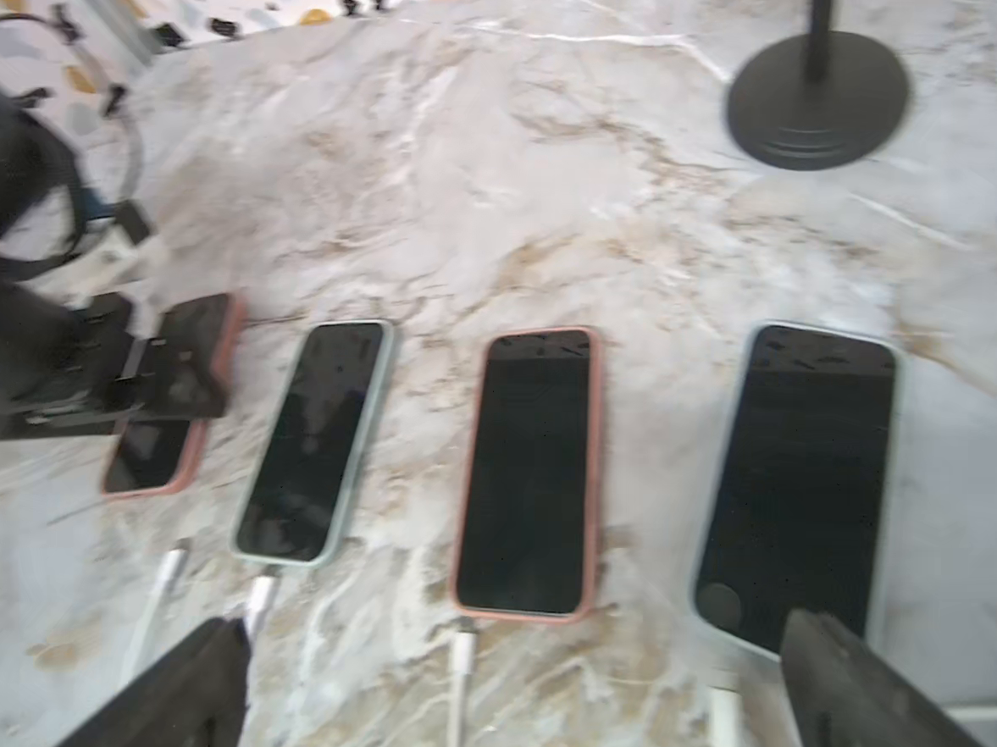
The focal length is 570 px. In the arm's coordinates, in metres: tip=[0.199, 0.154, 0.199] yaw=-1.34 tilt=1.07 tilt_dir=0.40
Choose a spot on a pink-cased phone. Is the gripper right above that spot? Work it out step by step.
Pink-cased phone: at (594, 411)
Going straight down, the gripper lands at: (657, 696)
Offset right in the image ≈ -0.017 m
Offset up in the image ≈ 0.123 m
Image right, in the arm's axes = (cos(yaw), sin(yaw)) = (cos(-1.34), sin(-1.34)) = (0.229, -0.973)
Image up, in the arm's axes = (-sin(yaw), cos(yaw)) = (0.973, 0.229)
Move = offset right * image right + offset up * image up = -0.017 * (0.229, -0.973) + 0.123 * (0.973, 0.229) = (0.116, 0.045) m
New position = tip + move = (0.199, 0.154) + (0.116, 0.045) = (0.315, 0.199) m
Distance to move = sqrt(0.116^2 + 0.045^2) = 0.124 m
Lined up (within 0.02 m)? 0.124 >= 0.02, so no
